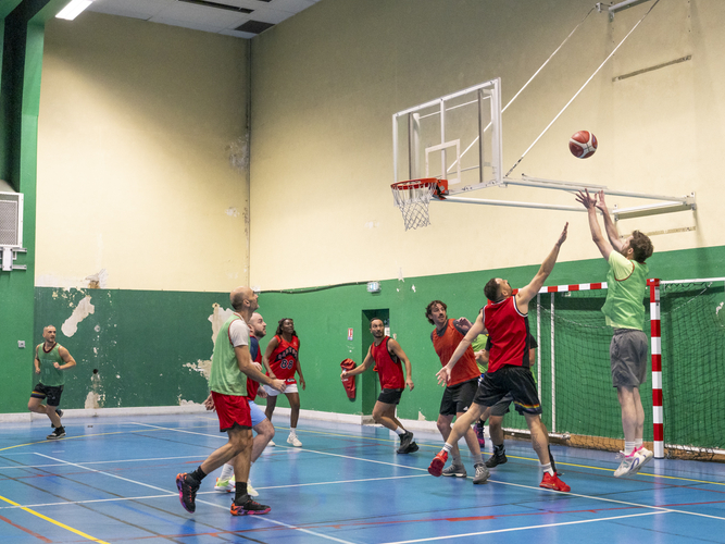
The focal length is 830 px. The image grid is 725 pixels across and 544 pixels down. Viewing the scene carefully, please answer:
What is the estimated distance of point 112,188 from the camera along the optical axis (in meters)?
21.5

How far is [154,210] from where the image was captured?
72.4 feet

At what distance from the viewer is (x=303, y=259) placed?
21.2 metres

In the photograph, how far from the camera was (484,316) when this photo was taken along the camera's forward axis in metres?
9.31

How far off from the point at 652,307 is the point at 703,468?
7.81ft

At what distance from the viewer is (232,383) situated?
772 centimetres

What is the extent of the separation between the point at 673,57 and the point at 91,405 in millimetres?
15525

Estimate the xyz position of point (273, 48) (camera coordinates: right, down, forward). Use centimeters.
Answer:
(-244, -612, 2267)

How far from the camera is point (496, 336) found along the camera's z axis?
30.5 feet

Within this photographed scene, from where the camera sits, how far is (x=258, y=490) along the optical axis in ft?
30.7

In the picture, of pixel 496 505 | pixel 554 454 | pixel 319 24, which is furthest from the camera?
pixel 319 24

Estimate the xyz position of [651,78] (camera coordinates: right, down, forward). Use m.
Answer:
(4.57, -3.05, 13.17)

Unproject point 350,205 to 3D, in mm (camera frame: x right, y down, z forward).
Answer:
(-285, -1585, 19654)

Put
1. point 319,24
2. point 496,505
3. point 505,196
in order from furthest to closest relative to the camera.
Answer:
point 319,24 > point 505,196 > point 496,505

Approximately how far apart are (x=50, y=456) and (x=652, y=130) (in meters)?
10.5

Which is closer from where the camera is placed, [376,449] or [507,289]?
[507,289]

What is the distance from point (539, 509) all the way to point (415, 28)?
41.1ft

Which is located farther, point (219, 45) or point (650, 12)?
point (219, 45)

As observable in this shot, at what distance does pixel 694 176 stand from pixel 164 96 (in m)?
14.6

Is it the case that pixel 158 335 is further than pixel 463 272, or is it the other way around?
pixel 158 335

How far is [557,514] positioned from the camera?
782 centimetres

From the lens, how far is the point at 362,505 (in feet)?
27.3

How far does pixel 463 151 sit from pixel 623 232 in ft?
11.5
